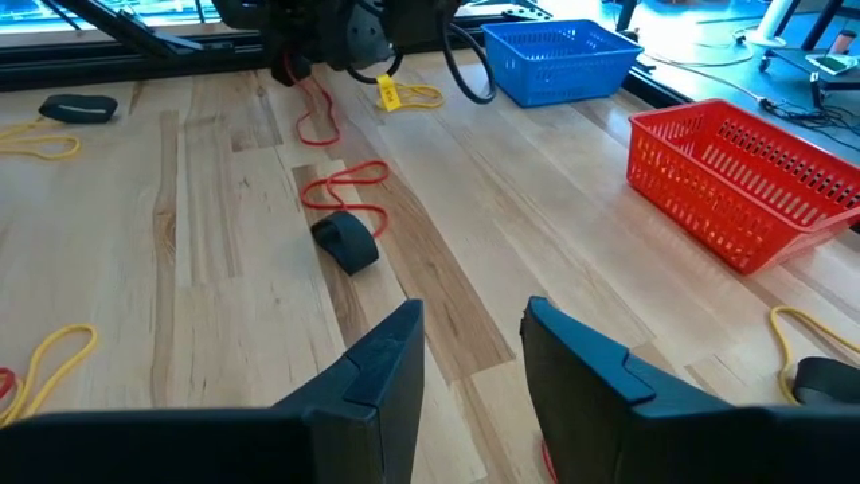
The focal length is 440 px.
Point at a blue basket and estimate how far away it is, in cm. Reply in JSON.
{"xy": [559, 59], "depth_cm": 44.0}
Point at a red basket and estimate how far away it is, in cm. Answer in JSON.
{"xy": [774, 221], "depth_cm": 26.8}
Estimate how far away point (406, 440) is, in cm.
7.7
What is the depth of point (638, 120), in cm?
35.3
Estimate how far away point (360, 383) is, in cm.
6.3
